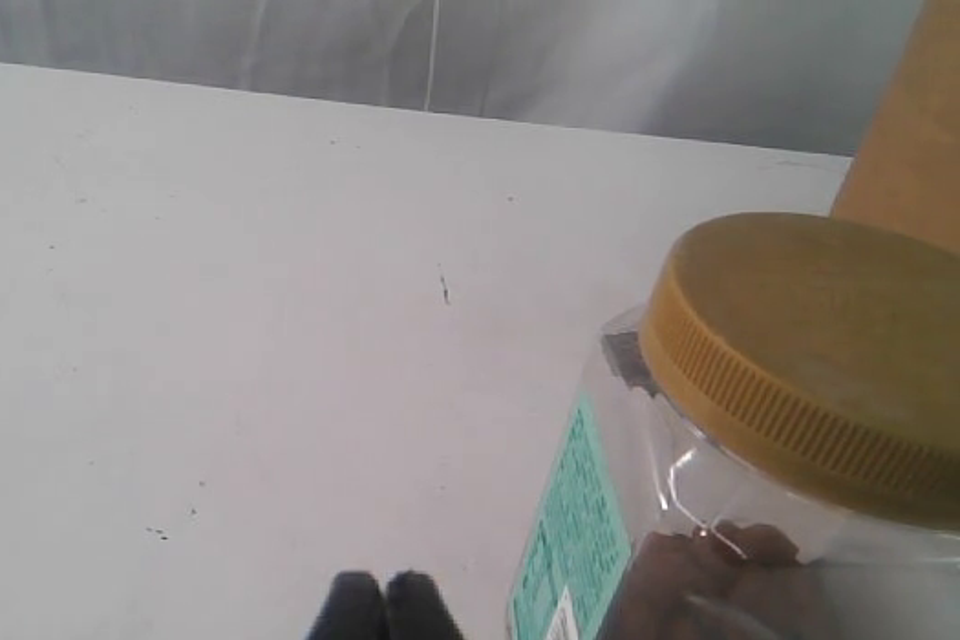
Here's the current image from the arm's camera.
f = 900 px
Question: Turned upside down by a half turn, would the image show the lid at pixel column 800, row 337 in its left half?
Answer: yes

Question: Someone sees this photo directly on a screen. Which half, right or left, should they look at to find the lid at pixel column 800, row 337?
Answer: right

